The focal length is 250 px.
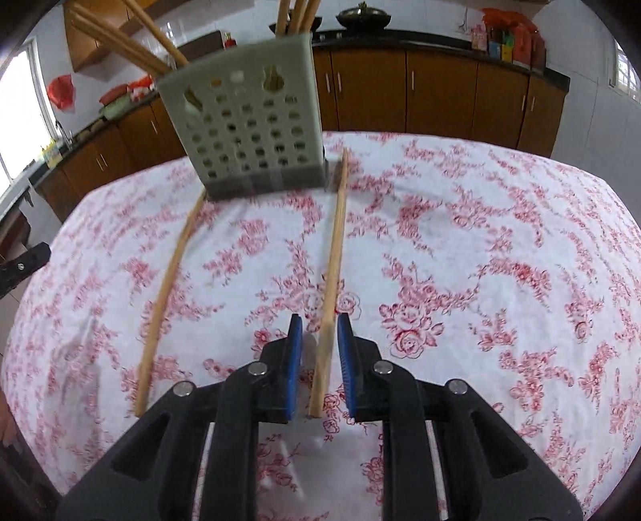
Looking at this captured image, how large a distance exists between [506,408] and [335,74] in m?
1.370

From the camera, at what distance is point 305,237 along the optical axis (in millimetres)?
188

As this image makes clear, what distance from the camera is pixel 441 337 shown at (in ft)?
0.412

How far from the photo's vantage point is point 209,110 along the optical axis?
16.1cm

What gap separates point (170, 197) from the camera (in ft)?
0.870

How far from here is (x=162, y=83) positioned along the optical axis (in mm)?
130

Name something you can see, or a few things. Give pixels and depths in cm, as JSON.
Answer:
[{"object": "table", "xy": [480, 249], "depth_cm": 16.1}, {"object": "loose chopstick", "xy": [334, 256], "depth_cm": 17.0}]

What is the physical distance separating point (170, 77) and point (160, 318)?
191mm

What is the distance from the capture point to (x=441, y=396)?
0.210ft

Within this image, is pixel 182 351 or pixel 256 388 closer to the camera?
pixel 256 388

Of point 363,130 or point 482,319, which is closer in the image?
point 482,319

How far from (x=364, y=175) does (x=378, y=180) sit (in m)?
0.017

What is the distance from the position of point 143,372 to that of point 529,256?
0.308 meters

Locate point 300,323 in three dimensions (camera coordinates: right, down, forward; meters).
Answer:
(-0.009, 0.030, 0.117)

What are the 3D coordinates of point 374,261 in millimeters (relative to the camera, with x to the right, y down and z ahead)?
(38, 0, 166)

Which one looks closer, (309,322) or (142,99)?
(309,322)

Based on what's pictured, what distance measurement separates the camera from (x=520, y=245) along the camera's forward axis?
6.25 inches

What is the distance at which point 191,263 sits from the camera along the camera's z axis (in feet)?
0.607
